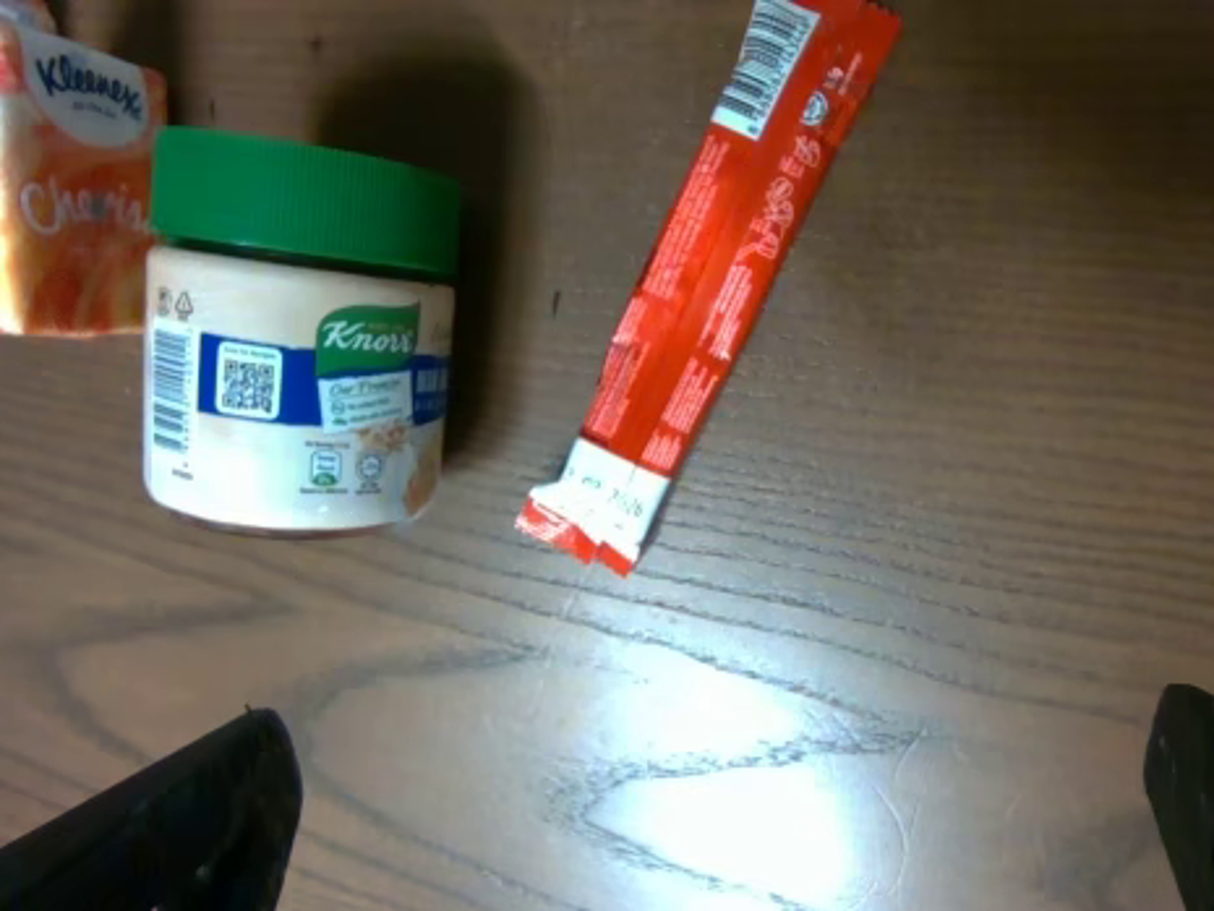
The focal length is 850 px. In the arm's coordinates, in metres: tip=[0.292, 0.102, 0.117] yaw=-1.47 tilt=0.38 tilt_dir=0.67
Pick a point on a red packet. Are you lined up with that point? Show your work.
Red packet: pixel (661, 356)
Going straight down, the gripper lands at: (808, 546)
Error right in the image ≈ -0.036 m
Error up in the image ≈ 0.049 m
Image right, in the arm's axes = (cos(yaw), sin(yaw)) = (cos(-1.47), sin(-1.47)) = (0.101, -0.995)
Image up, in the arm's axes = (-sin(yaw), cos(yaw)) = (0.995, 0.101)
Move = error right × image right + error up × image up = -0.036 × (0.101, -0.995) + 0.049 × (0.995, 0.101) = (0.045, 0.041) m
Target = tip + move = (0.292, 0.102) + (0.045, 0.041) = (0.337, 0.143) m
Length of the move = √(0.045² + 0.041²) = 0.061 m
Lined up (within 0.02 m)? 0.061 ≥ 0.02, so no
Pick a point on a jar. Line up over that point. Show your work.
Jar: pixel (301, 262)
Going straight down, the gripper lands at: (808, 546)
Error right in the image ≈ -0.102 m
Error up in the image ≈ 0.067 m
Image right, in the arm's axes = (cos(yaw), sin(yaw)) = (cos(-1.47), sin(-1.47)) = (0.101, -0.995)
Image up, in the arm's axes = (-sin(yaw), cos(yaw)) = (0.995, 0.101)
Move = error right × image right + error up × image up = -0.102 × (0.101, -0.995) + 0.067 × (0.995, 0.101) = (0.056, 0.108) m
Target = tip + move = (0.292, 0.102) + (0.056, 0.108) = (0.348, 0.210) m
Length of the move = √(0.056² + 0.108²) = 0.122 m
Lined up before moving (within 0.02 m)? 0.122 ≥ 0.02, so no
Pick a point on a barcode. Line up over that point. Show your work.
Barcode: pixel (173, 340)
Going straight down, the gripper lands at: (808, 546)
Error right in the image ≈ -0.127 m
Error up in the image ≈ 0.051 m
Image right, in the arm's axes = (cos(yaw), sin(yaw)) = (cos(-1.47), sin(-1.47)) = (0.101, -0.995)
Image up, in the arm's axes = (-sin(yaw), cos(yaw)) = (0.995, 0.101)
Move = error right × image right + error up × image up = -0.127 × (0.101, -0.995) + 0.051 × (0.995, 0.101) = (0.038, 0.132) m
Target = tip + move = (0.292, 0.102) + (0.038, 0.132) = (0.330, 0.234) m
Length of the move = √(0.038² + 0.132²) = 0.137 m
Lined up before moving (within 0.02 m)? 0.137 ≥ 0.02, so no
